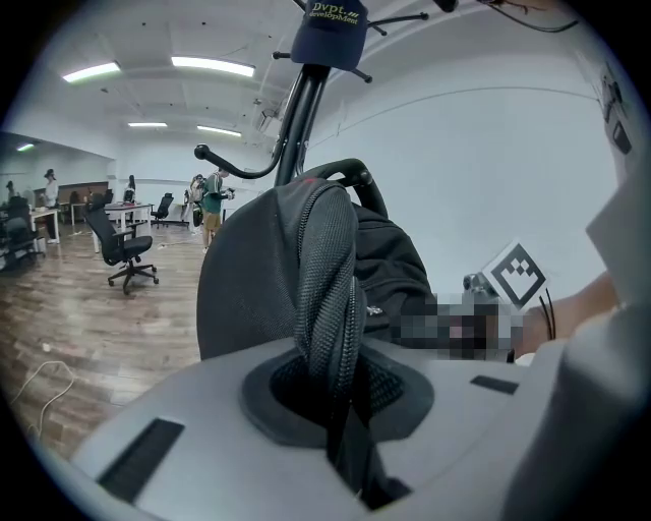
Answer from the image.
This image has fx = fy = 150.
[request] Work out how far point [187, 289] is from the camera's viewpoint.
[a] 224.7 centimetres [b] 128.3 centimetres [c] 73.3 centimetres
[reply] [b] 128.3 centimetres
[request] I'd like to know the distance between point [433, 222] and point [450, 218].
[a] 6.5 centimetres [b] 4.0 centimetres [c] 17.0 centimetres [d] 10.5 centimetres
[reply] [d] 10.5 centimetres
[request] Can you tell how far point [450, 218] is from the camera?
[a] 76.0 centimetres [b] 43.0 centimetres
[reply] [a] 76.0 centimetres
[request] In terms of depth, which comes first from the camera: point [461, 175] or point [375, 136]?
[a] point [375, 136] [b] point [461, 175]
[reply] [b] point [461, 175]
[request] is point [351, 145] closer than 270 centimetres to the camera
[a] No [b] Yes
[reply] [b] Yes
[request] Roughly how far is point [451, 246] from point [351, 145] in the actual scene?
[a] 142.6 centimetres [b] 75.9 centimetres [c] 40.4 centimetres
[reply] [a] 142.6 centimetres
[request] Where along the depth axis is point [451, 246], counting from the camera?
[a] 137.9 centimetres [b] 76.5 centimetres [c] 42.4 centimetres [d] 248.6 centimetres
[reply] [b] 76.5 centimetres
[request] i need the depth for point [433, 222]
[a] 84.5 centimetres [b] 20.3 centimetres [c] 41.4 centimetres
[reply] [a] 84.5 centimetres
